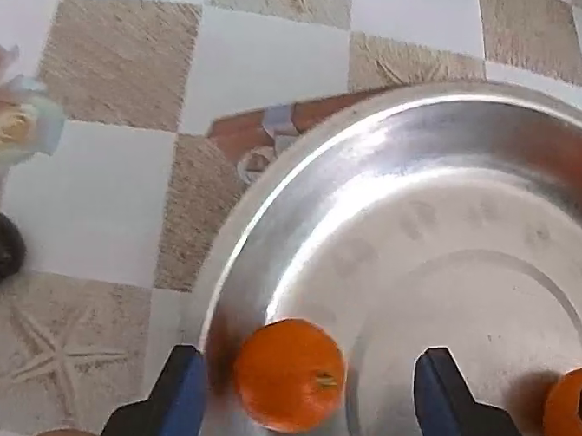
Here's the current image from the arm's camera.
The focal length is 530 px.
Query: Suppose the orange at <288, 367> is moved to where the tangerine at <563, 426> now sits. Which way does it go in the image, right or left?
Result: Right
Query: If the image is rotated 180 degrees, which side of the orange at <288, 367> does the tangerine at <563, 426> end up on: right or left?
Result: Left
